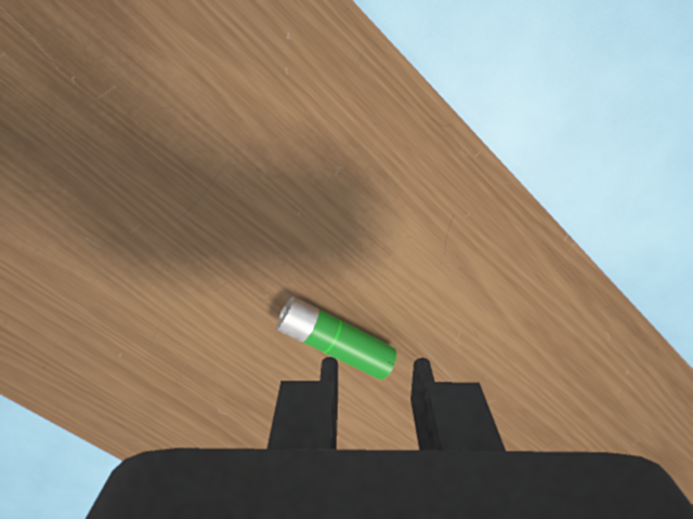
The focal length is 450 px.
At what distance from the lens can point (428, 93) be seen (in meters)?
0.217

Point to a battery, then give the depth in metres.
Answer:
[336,338], 0.252 metres

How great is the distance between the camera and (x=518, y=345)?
281 millimetres

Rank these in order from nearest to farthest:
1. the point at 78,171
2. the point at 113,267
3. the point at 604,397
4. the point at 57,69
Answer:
the point at 57,69 → the point at 78,171 → the point at 113,267 → the point at 604,397

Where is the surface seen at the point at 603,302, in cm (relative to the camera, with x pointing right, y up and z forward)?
(15.3, -2.5, 26.9)

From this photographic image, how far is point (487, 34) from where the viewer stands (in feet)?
0.685

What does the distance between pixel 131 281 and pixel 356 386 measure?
0.494 ft

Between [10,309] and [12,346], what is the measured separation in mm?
27

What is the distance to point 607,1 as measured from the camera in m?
0.204

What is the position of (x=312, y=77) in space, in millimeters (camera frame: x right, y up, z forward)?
(-16, 86, 213)

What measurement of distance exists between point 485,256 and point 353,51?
12.9cm

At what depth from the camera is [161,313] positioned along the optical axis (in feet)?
0.872

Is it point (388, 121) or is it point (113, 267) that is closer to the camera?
point (388, 121)

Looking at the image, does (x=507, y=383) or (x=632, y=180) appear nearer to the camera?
(x=632, y=180)

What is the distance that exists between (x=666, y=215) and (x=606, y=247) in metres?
0.034

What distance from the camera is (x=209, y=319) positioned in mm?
268

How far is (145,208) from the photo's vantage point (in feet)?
0.783

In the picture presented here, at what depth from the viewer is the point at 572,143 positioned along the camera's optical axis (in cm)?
23.1
